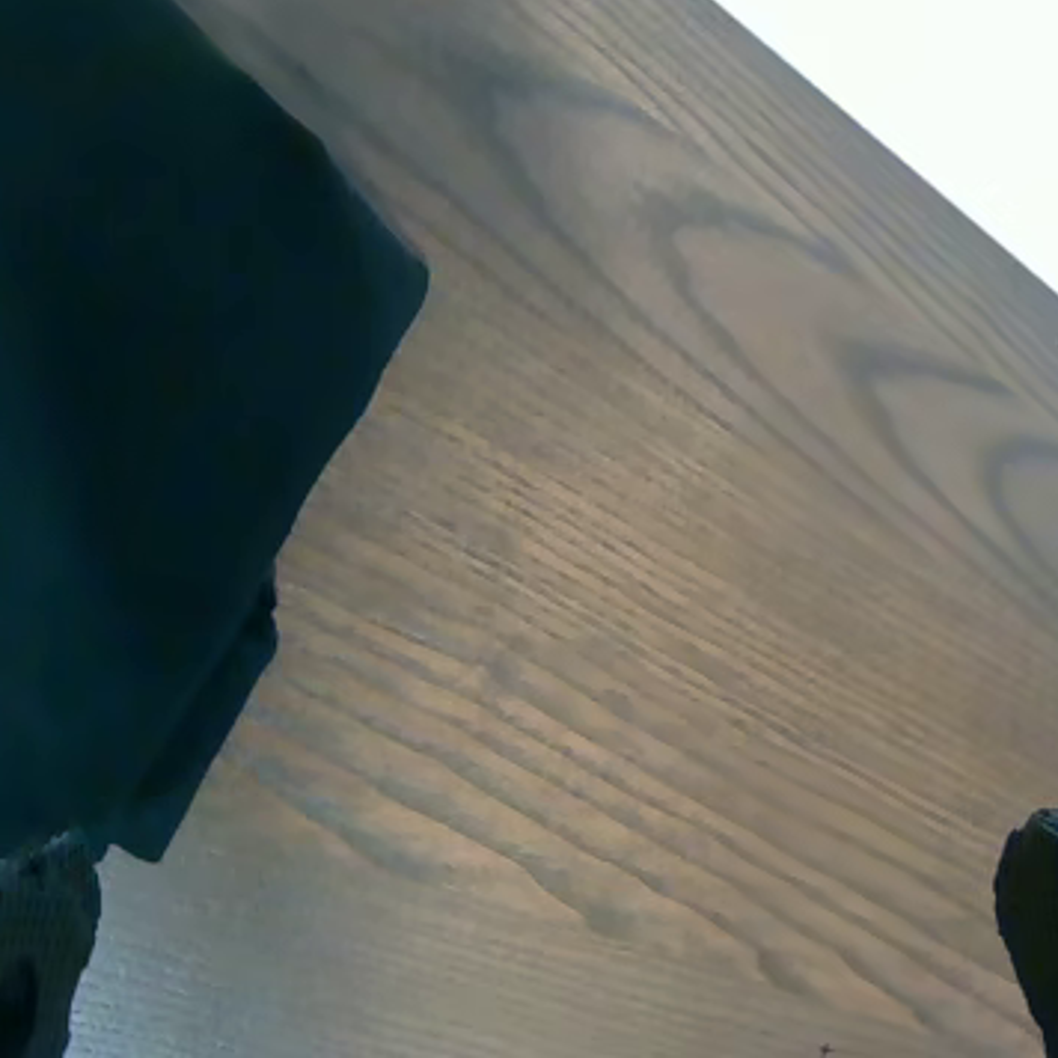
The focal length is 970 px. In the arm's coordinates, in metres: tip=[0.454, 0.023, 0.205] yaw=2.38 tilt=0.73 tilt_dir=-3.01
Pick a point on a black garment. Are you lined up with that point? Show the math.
Black garment: pixel (4, 286)
Spot straight below the gripper: (200, 703)
Error right in the picture ~ -0.051 m
Error up in the picture ~ 0.100 m
Picture right, in the arm's axes = (cos(yaw), sin(yaw)) = (cos(2.38), sin(2.38)) = (-0.724, 0.690)
Picture up, in the arm's axes = (-sin(yaw), cos(yaw)) = (-0.690, -0.724)
Move = error right * picture right + error up * picture up = -0.051 * (-0.724, 0.690) + 0.100 * (-0.690, -0.724) = (-0.032, -0.108) m
Target = tip + move = (0.454, 0.023) + (-0.032, -0.108) = (0.422, -0.085) m
Length of the move = sqrt((-0.032)**2 + (-0.108)**2) = 0.113 m
Lined up (within 0.02 m)? 0.113 >= 0.02, so no
